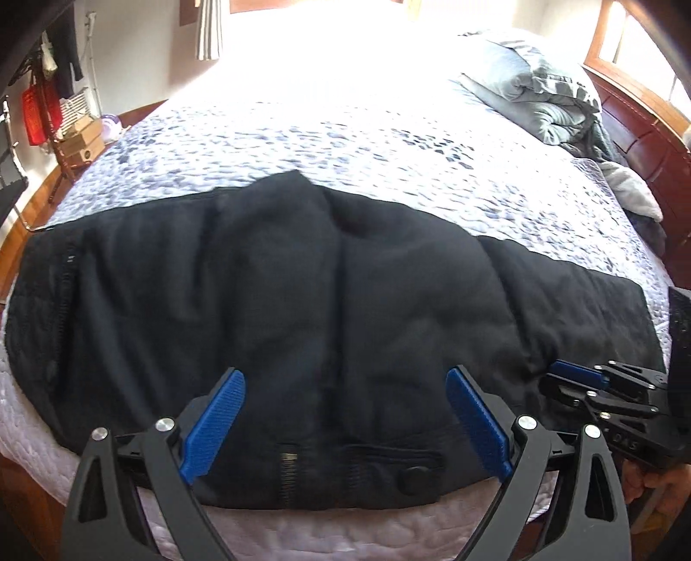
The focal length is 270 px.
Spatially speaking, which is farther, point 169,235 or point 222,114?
point 222,114

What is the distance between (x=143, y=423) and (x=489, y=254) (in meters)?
0.290

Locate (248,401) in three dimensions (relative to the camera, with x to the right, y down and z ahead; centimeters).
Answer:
(-5.5, 6.2, 13.3)

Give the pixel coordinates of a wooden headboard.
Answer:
[639,130]

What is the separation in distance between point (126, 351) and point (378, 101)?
0.736m

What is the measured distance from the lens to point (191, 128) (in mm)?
361

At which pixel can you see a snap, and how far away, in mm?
(413,480), 124 mm

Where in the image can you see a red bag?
(37,112)

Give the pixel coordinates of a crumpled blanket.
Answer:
(540, 99)

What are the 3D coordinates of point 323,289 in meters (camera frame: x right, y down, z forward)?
(-0.014, -0.002, 0.171)

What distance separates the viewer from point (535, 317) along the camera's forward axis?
0.584 feet

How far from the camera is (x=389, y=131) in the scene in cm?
43.0

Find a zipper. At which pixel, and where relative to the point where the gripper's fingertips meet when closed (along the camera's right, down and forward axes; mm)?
(288, 468), offset (-31, 61, -12)

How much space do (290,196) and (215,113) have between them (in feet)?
1.413

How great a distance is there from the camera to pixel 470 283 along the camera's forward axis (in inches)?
7.12

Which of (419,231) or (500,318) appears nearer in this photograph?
(500,318)

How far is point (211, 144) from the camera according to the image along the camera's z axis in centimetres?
32.2

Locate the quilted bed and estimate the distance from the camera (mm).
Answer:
(346,143), 365 mm

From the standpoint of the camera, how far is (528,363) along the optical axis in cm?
16.1

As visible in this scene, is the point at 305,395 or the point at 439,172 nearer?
the point at 305,395

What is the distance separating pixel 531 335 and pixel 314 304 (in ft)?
0.556

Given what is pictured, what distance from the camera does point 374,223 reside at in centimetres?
21.0

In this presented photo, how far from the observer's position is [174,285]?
14.9 centimetres
